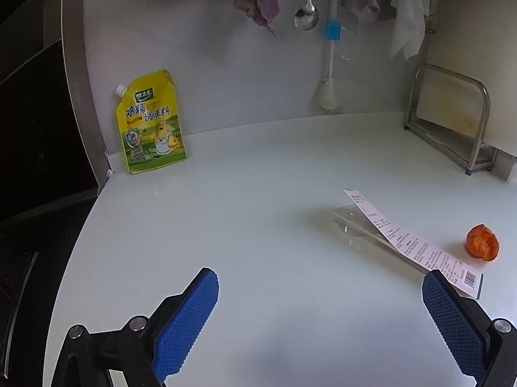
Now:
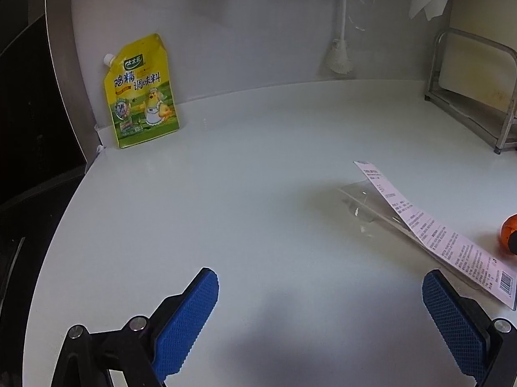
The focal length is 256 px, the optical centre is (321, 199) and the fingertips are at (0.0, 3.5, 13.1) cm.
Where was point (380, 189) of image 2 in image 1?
[364, 210]
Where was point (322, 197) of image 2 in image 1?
[316, 218]
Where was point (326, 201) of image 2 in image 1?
[320, 221]
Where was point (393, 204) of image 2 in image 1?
[375, 222]
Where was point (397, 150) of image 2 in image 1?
[378, 177]
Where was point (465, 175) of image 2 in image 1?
[437, 195]
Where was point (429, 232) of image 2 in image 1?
[404, 242]
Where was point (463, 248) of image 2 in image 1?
[432, 254]
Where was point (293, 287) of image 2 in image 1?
[292, 296]
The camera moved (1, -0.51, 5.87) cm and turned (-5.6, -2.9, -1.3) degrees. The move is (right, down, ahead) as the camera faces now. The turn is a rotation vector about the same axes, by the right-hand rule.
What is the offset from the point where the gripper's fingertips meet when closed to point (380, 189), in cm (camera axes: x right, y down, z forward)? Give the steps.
Match in image 1: (364, 210)
Lens distortion: small
Without the rotation = (364, 210) rotated by (5.6, 2.9, 1.3) degrees = (377, 186)
Shift in x = 377 - 380 = -3 px, too small to triangulate
Depth by eye ≈ 21.0 cm
Right of the camera ≈ 5.0 cm
Down from the camera ≈ -0.8 cm
From the fingertips = (right, down, depth) - fingertips = (5.0, -0.8, 21.0) - (0.0, 3.5, 13.1) = (5.0, -4.3, 7.9) cm
Would closing now pinch that exact spot? no
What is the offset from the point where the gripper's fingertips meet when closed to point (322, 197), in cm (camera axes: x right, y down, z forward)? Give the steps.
Match in image 1: (316, 218)
Lens distortion: small
Without the rotation = (316, 218) rotated by (5.6, 2.9, 1.3) degrees = (329, 193)
Shift in x = 329 - 322 = 7 px, too small to triangulate
Depth by eye ≈ 25.4 cm
Right of the camera = (x - centre x) × depth / focal length = (322 - 321) × 25.4 / 256 = 0.1 cm
Down from the camera = (y - centre y) × depth / focal length = (197 - 199) × 25.4 / 256 = -0.2 cm
From the fingertips = (right, down, depth) - fingertips = (0.1, -0.2, 25.4) - (0.0, 3.5, 13.1) = (0.1, -3.7, 12.3) cm
Would closing now pinch that exact spot? no
